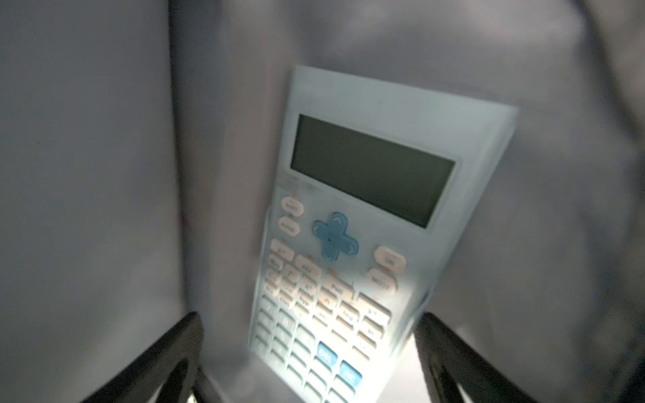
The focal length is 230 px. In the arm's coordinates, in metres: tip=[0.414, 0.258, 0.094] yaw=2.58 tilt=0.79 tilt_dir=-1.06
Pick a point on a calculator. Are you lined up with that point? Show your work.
Calculator: pixel (366, 223)
Going straight down, the gripper lands at: (331, 308)
Gap right in the picture ≈ 0.016 m
Gap up in the picture ≈ 0.040 m
Picture right, in the arm's axes = (cos(yaw), sin(yaw)) = (cos(2.58), sin(2.58)) = (-0.846, 0.533)
Picture up, in the arm's axes = (-sin(yaw), cos(yaw)) = (-0.533, -0.846)
Move = gap right × picture right + gap up × picture up = 0.016 × (-0.846, 0.533) + 0.040 × (-0.533, -0.846) = (-0.035, -0.025) m
Goal = tip + move = (0.414, 0.258) + (-0.035, -0.025) = (0.379, 0.233) m
Distance to move = √((-0.035)² + (-0.025)²) = 0.043 m
Lined up (within 0.02 m)? 0.043 ≥ 0.02, so no
